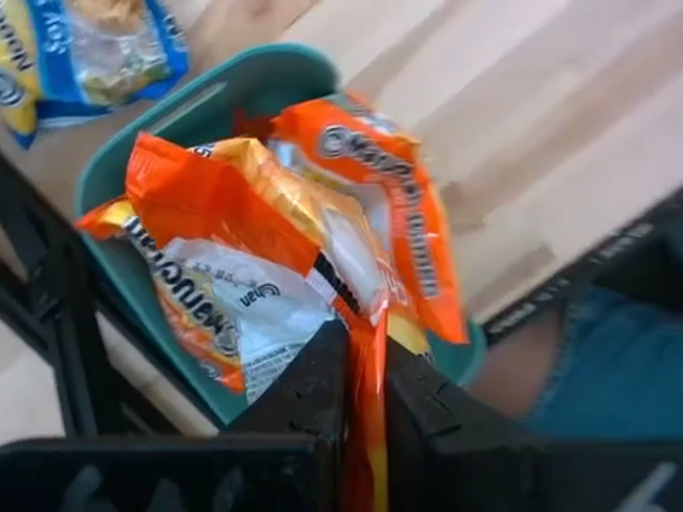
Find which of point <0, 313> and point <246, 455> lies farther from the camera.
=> point <0, 313>
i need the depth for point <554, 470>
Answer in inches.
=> 1.4
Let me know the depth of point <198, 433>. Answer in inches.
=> 13.4
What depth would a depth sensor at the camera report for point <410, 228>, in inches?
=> 8.3
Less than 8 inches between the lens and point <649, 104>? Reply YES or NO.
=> NO.
